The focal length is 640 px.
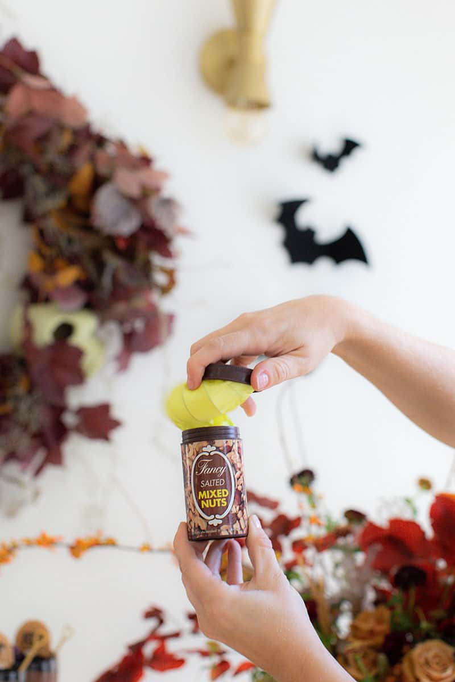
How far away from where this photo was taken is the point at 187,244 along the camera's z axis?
1.48 m

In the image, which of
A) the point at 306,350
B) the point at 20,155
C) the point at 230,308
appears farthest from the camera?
the point at 230,308

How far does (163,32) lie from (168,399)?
1.03 m

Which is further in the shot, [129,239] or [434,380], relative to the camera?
[129,239]

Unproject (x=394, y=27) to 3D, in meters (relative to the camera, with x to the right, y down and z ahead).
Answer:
(0.43, -0.80, 1.62)

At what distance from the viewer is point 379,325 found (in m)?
0.87

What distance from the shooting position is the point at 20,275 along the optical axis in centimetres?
134

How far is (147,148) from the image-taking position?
4.74 ft

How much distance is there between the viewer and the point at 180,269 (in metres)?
1.46

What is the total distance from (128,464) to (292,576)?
0.58 metres

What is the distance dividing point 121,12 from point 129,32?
1.8 inches

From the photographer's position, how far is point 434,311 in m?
1.61

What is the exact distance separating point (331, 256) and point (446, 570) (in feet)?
2.92

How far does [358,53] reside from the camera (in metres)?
1.60

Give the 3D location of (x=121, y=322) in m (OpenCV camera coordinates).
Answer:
(-0.22, -0.04, 1.34)

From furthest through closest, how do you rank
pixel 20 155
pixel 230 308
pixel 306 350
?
1. pixel 230 308
2. pixel 20 155
3. pixel 306 350

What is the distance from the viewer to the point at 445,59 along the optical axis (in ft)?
5.36

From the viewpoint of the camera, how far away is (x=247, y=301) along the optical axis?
58.9 inches

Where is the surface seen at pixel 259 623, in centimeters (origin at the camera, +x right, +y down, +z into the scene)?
(3, 28, 63)

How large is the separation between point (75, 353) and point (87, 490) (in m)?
0.31

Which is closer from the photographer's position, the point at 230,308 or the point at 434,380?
the point at 434,380

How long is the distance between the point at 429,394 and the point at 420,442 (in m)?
0.73

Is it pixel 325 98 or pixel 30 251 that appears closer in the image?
pixel 30 251
